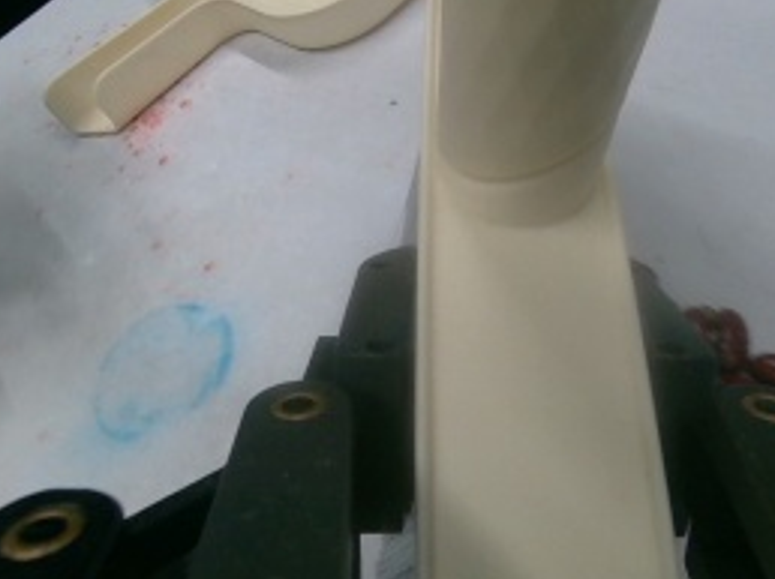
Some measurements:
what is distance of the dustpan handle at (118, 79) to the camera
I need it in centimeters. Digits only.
26.6

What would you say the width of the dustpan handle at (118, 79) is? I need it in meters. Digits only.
0.030

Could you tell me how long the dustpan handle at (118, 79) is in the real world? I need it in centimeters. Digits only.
8.4

